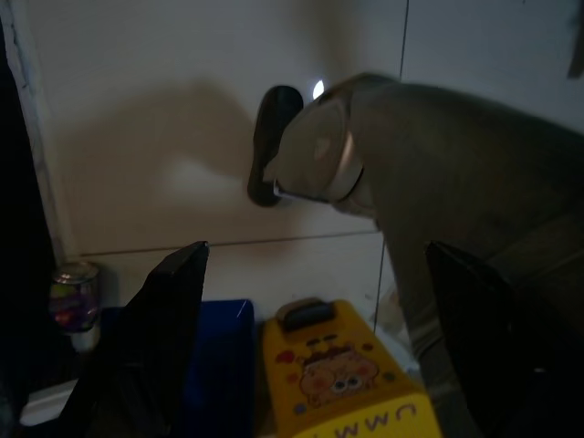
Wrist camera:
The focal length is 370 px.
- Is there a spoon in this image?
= no
- How far apart, point to point, are the yellow carton near (338, 379) and the point at (245, 115) (millimetres)?
= 408
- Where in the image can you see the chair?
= no chair visible
- camera to the point at (94, 293) distance pls
I need it in millimetres.
= 536
- How far does the point at (388, 57) lie from the point of view of this shot (millimetres)?
= 582
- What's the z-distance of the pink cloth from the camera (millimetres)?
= no pink cloth in this image
